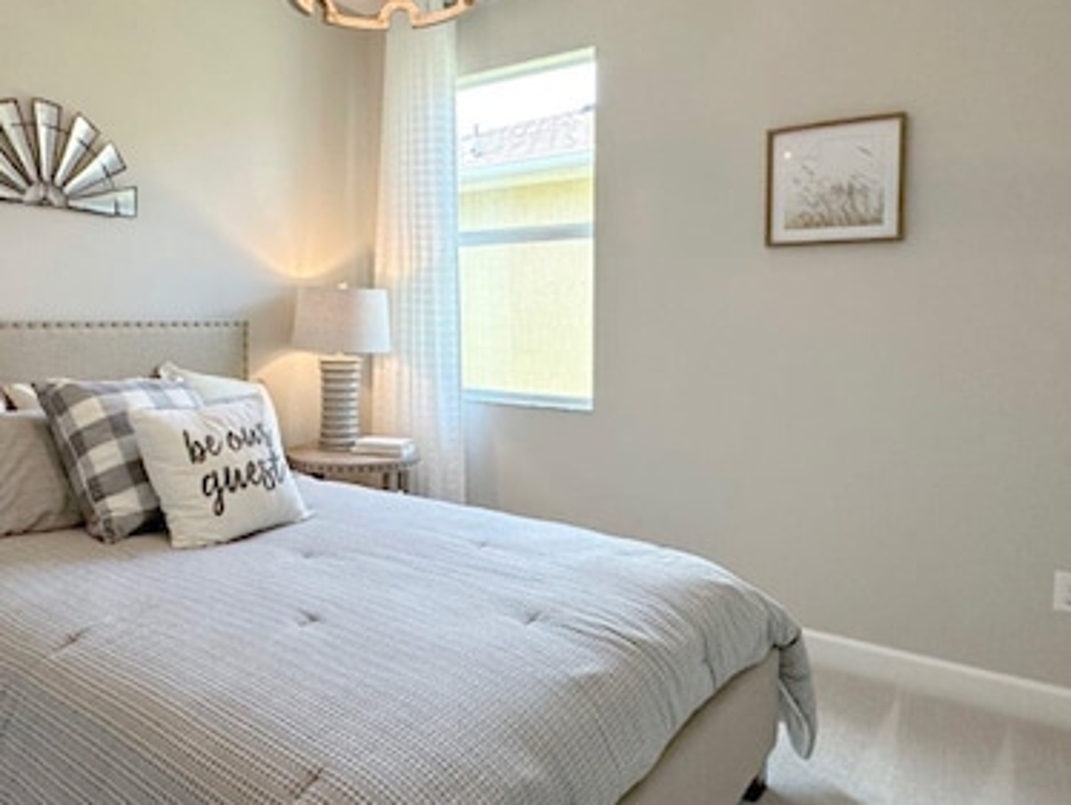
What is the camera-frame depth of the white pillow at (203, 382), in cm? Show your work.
Edge pixels: (152, 373), (268, 400)
Real span across the line of sight: about 40.9 cm
Span in pixels = sqrt((268 - 152)^2 + (400 - 373)^2) = 119 px
Focal length: about 770 px
Distance from the camera = focal length * real span / span in pixels = 770 * 40.9 / 119 = 264.6 cm
